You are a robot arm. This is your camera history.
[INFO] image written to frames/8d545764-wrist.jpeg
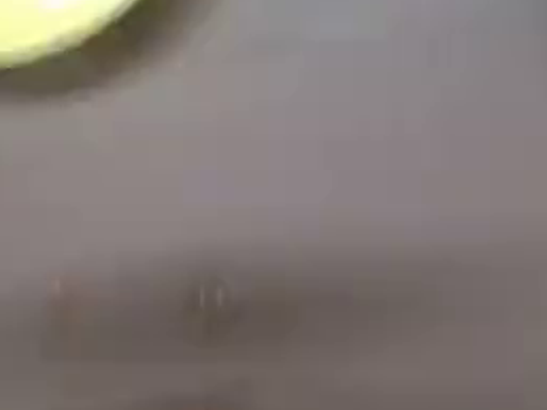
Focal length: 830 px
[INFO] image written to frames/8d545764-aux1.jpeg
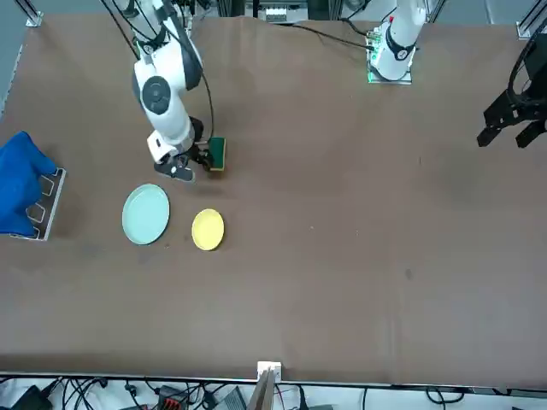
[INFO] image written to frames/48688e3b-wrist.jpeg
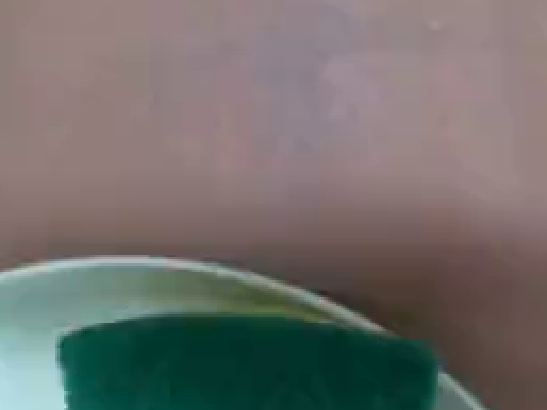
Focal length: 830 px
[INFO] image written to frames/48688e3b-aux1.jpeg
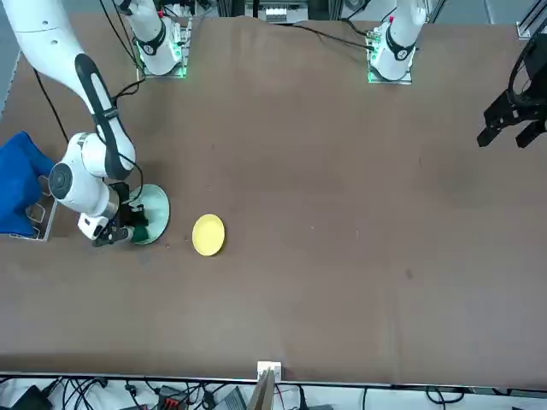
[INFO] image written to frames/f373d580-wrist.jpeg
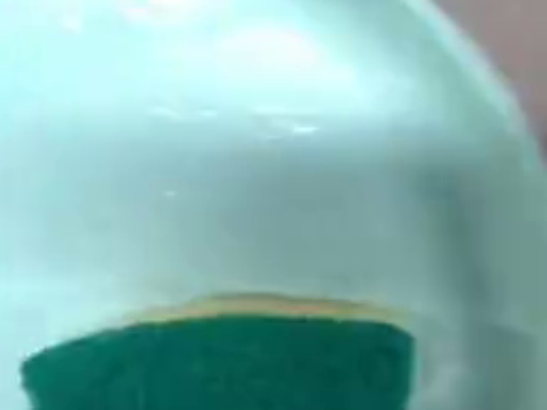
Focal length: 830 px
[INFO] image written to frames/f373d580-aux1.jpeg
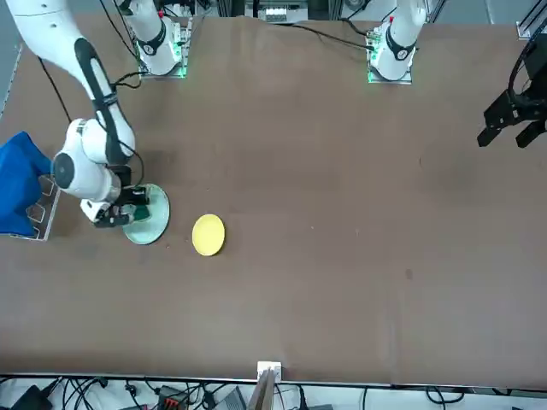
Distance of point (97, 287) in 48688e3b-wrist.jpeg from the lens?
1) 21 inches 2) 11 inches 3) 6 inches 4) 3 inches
3)

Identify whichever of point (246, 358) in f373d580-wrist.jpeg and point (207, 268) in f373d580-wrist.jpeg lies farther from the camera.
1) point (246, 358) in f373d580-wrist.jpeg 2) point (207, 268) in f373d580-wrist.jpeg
2)

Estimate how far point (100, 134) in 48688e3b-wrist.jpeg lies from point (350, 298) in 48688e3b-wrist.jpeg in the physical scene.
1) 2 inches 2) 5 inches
1)

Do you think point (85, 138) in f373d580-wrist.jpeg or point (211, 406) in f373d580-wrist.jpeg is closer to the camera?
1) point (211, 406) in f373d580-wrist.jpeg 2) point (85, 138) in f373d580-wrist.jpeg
1)

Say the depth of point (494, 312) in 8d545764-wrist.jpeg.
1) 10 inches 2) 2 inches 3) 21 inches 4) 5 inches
1)

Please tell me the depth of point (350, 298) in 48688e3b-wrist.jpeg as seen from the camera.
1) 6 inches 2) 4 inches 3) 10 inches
1)

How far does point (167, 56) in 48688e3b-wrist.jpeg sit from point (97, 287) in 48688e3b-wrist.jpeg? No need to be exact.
2 inches

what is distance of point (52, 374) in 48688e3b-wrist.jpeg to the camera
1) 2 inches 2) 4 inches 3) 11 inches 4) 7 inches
4)

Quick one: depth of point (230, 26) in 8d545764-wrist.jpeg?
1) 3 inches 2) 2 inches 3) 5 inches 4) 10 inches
4)

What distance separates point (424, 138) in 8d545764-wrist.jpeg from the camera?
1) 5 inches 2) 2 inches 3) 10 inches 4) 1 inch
3)

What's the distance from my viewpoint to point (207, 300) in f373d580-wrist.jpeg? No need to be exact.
6 inches

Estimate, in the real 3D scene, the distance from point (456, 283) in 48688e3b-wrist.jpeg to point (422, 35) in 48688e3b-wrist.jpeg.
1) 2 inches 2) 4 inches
1)

